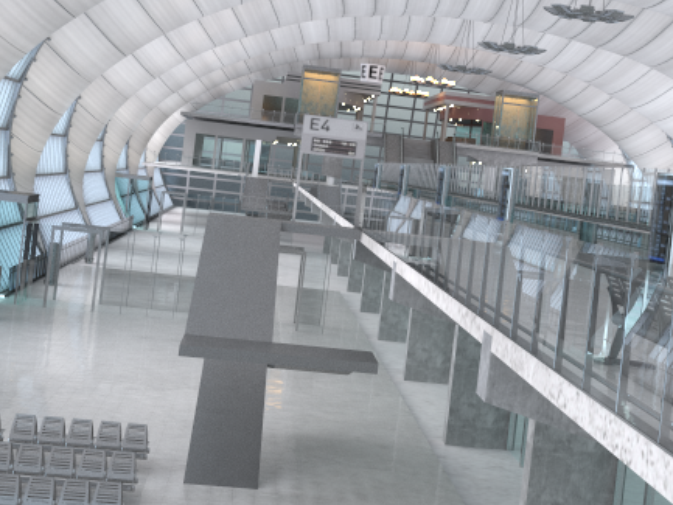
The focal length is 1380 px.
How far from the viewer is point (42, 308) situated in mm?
52405

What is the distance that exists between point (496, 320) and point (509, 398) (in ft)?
2.80

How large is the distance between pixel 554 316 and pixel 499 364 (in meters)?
2.86

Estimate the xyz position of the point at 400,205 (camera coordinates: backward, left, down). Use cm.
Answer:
(-2409, -112, -82)

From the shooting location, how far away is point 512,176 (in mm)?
33455

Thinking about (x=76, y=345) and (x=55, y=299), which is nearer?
(x=76, y=345)

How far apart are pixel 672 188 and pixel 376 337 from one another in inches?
1384

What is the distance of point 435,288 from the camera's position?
18.4 meters

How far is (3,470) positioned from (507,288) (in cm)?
1451

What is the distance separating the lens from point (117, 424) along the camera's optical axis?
28.2 metres

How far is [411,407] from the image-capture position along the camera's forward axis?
39138mm

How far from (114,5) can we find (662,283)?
57.4 meters

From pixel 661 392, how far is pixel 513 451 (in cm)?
2607

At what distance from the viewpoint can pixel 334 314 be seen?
200ft

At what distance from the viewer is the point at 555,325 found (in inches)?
431

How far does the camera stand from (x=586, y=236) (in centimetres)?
2983

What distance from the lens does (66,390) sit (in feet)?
118

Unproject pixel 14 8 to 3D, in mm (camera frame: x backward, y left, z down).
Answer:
(-46235, 10515, -8051)

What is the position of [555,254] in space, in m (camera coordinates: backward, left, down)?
(-11.21, -1.80, 0.02)
